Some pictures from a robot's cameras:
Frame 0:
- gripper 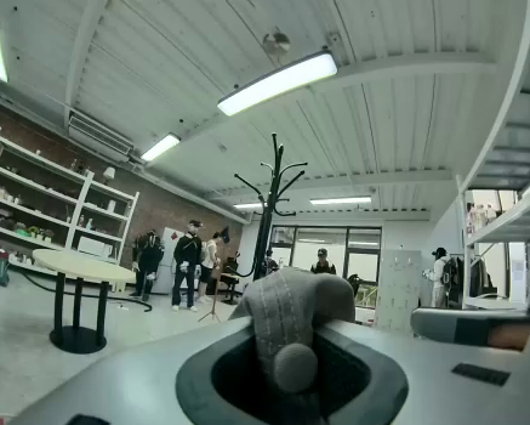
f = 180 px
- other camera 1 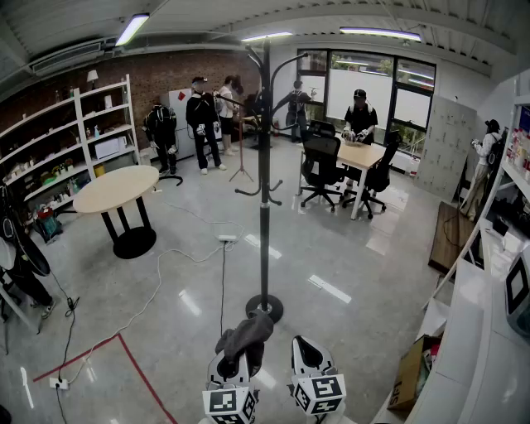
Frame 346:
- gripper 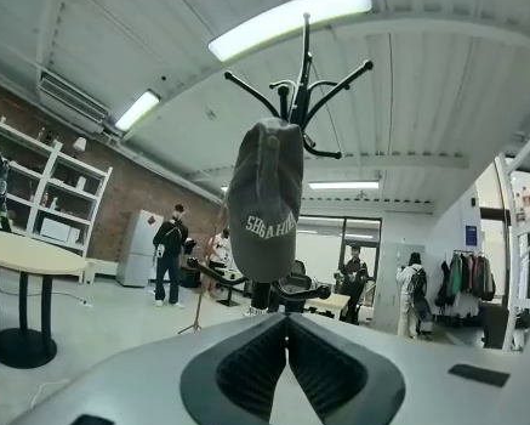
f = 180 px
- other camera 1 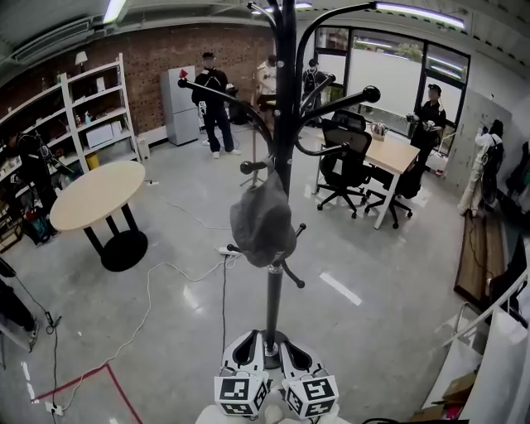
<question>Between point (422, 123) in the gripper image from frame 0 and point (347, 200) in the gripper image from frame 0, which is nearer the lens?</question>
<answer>Point (422, 123) in the gripper image from frame 0 is the nearer one.</answer>
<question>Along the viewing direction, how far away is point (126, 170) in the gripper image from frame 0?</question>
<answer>Point (126, 170) in the gripper image from frame 0 sits about 9.1 ft away.</answer>
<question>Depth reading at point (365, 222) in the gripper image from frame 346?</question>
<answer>9.3 ft, roughly.</answer>
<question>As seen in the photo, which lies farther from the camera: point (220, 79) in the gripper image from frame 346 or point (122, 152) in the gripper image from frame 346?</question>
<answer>Probably point (122, 152) in the gripper image from frame 346.</answer>
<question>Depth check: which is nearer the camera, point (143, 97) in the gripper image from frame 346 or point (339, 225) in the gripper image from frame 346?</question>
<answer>Point (143, 97) in the gripper image from frame 346 is closer.</answer>
